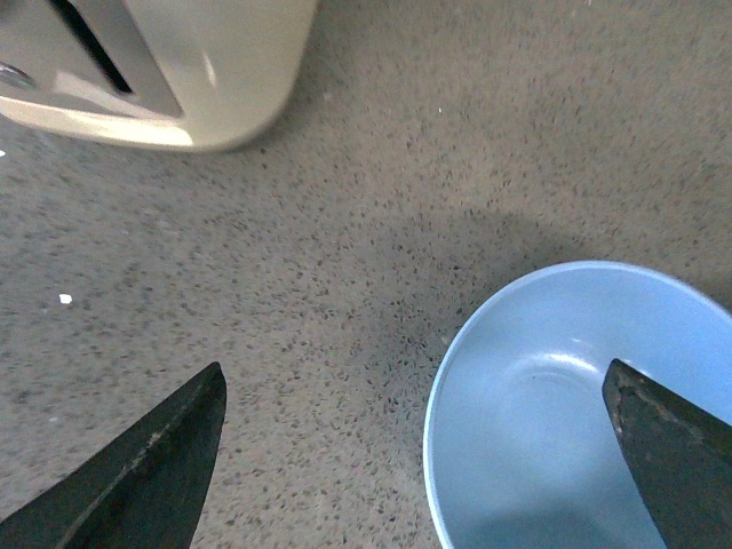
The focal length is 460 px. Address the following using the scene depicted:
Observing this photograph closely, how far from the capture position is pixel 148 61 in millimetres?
153

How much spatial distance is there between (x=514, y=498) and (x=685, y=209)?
0.589 ft

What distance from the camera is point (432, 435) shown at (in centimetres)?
16.4

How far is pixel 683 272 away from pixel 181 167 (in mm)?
263

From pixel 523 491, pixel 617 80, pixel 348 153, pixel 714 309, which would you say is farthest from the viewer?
pixel 617 80

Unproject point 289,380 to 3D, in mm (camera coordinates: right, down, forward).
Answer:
(-34, 45, 207)

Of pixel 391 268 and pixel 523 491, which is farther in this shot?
pixel 391 268

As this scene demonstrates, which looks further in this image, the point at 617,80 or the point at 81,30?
the point at 617,80

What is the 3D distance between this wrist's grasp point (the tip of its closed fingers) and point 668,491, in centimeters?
5.3

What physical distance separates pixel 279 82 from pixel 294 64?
0.038 ft

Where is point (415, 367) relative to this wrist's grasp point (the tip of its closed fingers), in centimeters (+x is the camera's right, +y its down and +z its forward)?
(1.4, 1.9, 11.0)

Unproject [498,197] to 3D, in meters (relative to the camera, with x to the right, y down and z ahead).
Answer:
(0.070, -0.044, 0.240)

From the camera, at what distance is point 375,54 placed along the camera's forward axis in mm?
262

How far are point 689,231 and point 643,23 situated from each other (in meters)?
0.142

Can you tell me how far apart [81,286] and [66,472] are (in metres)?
0.081

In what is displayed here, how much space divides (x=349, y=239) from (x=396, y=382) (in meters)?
0.073

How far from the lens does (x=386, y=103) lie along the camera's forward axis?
0.253 metres

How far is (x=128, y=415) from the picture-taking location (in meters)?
0.198

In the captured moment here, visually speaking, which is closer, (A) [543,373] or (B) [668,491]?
(B) [668,491]

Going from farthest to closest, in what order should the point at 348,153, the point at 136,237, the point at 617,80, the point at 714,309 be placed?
the point at 617,80, the point at 348,153, the point at 136,237, the point at 714,309

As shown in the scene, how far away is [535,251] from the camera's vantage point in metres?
0.232

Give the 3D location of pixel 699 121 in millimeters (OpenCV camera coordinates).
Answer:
(194, -93, 263)

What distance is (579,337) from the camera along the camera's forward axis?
20.0 centimetres

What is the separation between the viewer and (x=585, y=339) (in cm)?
20.0

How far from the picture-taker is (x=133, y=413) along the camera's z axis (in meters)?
0.198

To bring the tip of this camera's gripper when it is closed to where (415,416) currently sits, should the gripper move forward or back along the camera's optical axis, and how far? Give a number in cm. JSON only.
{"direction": "forward", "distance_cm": 10.4}

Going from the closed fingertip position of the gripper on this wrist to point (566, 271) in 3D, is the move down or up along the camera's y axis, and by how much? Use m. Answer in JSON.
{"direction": "up", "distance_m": 0.025}
